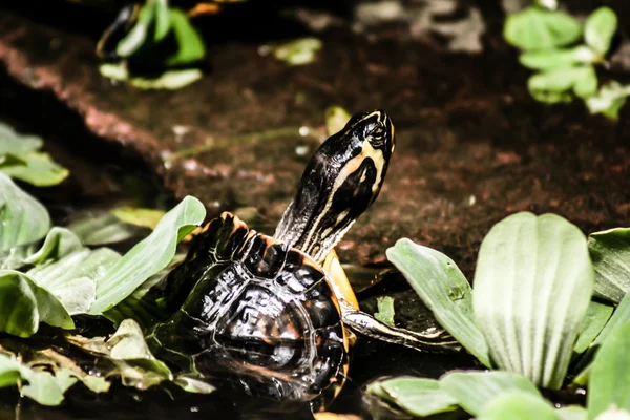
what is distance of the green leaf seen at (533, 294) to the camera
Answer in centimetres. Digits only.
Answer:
53.4
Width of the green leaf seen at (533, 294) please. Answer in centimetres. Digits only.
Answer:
5.5
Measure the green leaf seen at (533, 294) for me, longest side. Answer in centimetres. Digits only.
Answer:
8.0
